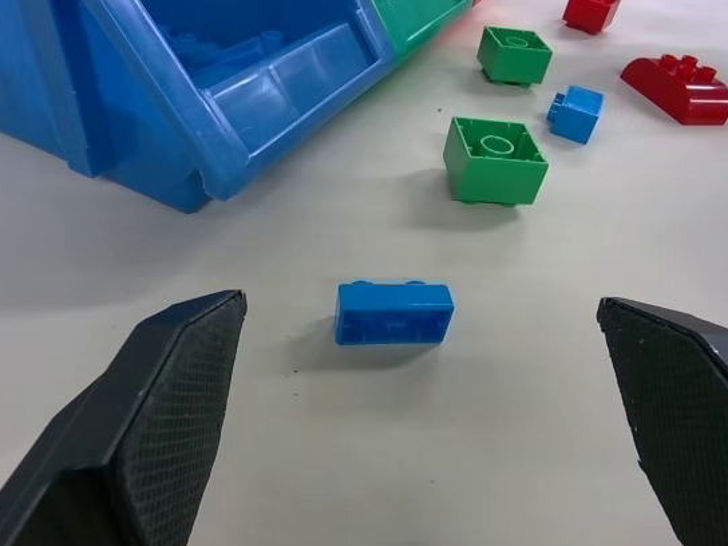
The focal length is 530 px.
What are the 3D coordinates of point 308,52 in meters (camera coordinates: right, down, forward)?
(-0.020, -0.079, 0.190)

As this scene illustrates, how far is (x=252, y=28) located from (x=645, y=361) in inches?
9.03

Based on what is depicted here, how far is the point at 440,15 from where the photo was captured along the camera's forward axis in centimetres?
28.4

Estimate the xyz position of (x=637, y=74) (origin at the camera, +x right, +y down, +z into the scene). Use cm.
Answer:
(17.1, -12.5, 32.3)

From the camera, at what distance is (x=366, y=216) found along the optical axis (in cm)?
19.7

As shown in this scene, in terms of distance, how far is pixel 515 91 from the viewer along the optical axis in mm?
298

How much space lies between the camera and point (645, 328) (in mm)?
86

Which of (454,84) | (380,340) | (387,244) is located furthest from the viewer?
(454,84)

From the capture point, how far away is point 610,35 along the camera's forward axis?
0.397 metres

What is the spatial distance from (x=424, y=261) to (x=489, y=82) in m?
0.168

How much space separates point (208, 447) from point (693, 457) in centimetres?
7.1

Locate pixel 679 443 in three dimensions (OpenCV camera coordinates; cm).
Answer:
(4.6, 2.5, 7.4)

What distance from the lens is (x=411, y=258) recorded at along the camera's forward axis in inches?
7.19

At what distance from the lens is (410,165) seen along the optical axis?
22.7cm

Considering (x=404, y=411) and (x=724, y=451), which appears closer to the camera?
(x=724, y=451)

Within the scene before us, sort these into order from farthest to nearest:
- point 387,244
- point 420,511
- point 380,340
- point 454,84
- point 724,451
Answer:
1. point 454,84
2. point 387,244
3. point 380,340
4. point 420,511
5. point 724,451

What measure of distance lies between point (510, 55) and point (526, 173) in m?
0.125

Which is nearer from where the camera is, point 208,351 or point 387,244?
point 208,351

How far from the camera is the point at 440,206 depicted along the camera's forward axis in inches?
8.19

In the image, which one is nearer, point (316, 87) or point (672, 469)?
point (672, 469)

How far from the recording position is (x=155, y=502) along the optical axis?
0.065 meters

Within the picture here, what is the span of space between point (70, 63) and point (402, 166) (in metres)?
0.124
